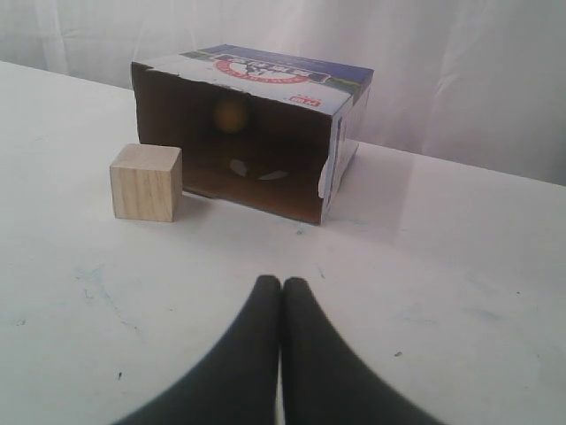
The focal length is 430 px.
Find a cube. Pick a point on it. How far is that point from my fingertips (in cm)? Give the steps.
Where the fingertips would meet: pixel (279, 309), depth ≈ 12.0 cm
Cube: pixel (145, 182), depth ≈ 44.3 cm
Ahead = object depth - fingertip depth = 44.3 - 12.0 = 32.3 cm
Right of the fingertips ≈ -13.8 cm
Down from the fingertips ≈ -4.3 cm
Distance = sqrt(ahead^2 + right^2 + down^2) = sqrt(32.3^2 + (-13.8)^2 + (-4.3)^2) = 35.4 cm
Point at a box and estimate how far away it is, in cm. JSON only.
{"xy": [265, 80], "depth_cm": 49.2}
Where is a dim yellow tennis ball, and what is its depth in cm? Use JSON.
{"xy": [231, 115], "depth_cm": 65.2}
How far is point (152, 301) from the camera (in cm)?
36.5
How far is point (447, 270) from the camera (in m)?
0.443
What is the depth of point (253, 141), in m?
0.665
